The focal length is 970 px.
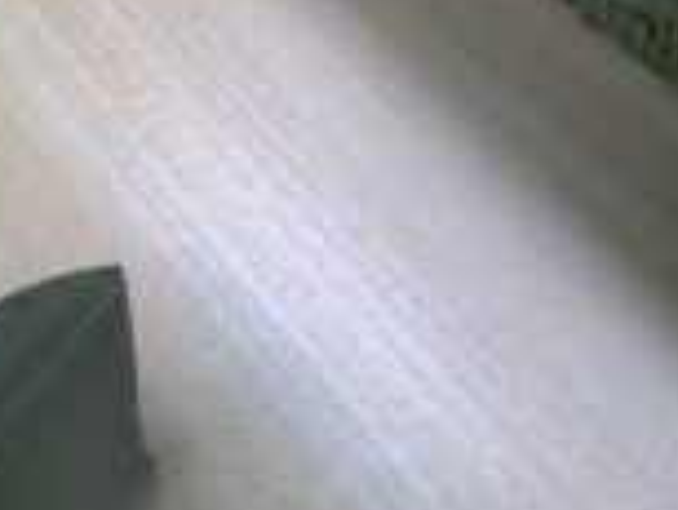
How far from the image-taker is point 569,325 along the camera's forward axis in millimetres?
107

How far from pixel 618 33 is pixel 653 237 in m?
0.029

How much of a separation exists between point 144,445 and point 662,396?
2.22 inches

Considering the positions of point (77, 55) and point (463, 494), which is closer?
point (463, 494)

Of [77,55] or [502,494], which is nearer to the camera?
[502,494]

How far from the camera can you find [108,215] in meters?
0.121

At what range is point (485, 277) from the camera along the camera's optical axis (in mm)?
111

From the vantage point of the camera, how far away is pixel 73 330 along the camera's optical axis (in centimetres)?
8.1

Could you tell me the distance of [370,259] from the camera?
0.114 meters

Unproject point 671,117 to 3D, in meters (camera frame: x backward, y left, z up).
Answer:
(-0.118, -0.042, 0.017)

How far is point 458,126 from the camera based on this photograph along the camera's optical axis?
12.2cm

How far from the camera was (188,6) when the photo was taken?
0.136m

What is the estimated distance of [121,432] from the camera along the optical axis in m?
0.092

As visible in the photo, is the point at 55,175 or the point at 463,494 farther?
the point at 55,175

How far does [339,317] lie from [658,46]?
52mm

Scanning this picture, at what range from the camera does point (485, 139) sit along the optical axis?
0.394 ft

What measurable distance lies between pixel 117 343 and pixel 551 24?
2.87 inches

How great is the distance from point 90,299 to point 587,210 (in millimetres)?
59

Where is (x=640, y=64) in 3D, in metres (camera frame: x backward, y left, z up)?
(-0.122, -0.039, 0.025)

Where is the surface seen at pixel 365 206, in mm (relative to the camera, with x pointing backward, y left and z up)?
(-118, -4, 6)
